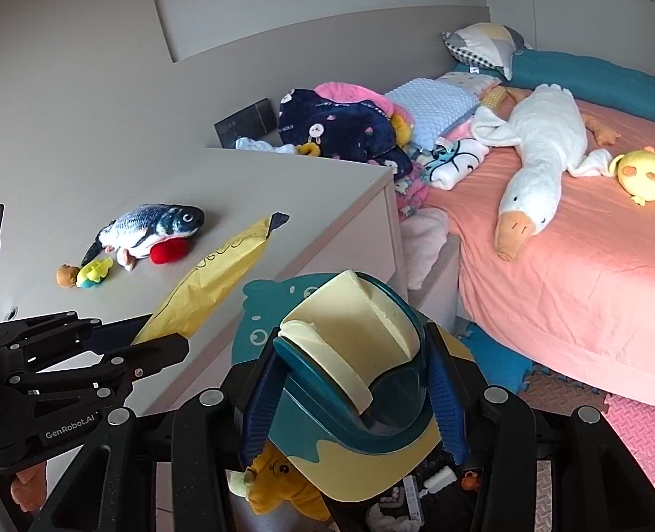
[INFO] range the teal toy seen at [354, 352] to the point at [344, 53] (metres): 1.084
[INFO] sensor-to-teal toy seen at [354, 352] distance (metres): 0.089
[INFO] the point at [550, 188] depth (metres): 0.592
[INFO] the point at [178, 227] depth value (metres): 0.361
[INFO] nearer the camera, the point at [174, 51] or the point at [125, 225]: point at [125, 225]
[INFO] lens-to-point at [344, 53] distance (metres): 0.903
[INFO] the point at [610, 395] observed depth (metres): 0.654
